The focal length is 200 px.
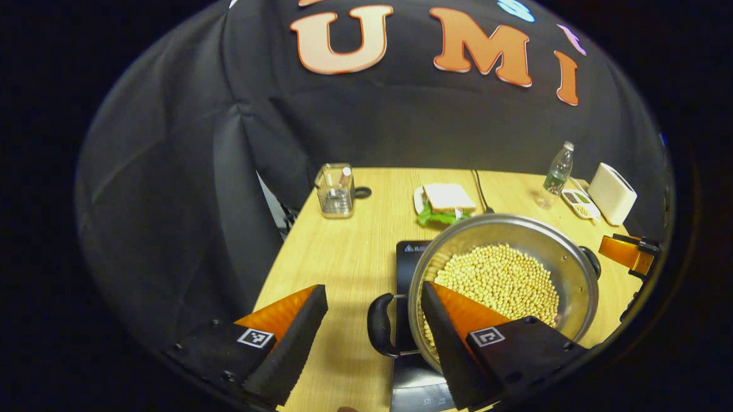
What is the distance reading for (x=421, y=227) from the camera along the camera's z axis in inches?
17.40

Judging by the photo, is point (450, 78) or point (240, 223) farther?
point (240, 223)

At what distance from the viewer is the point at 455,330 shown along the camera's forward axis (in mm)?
73

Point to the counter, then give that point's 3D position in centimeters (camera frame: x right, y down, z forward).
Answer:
[340, 268], at (-4.9, 13.1, 35.2)

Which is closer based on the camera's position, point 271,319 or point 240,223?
point 271,319

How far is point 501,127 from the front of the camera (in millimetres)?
519

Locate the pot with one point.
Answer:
(507,275)

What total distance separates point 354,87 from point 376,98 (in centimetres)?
8.0

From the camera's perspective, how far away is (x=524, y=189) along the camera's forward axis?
1.751 ft

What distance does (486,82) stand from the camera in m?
0.424

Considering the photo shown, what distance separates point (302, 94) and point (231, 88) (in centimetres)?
30.8

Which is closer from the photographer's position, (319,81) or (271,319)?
(271,319)

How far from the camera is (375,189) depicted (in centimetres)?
58.9

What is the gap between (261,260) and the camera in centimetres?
62.0

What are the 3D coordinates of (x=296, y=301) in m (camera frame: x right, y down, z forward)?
(-0.047, 0.072, 0.113)

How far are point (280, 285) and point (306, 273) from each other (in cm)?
5.7

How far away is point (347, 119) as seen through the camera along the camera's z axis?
0.591m

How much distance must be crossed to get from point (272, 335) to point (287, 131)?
73.9 cm

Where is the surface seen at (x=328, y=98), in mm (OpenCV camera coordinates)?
(-124, -390, 543)
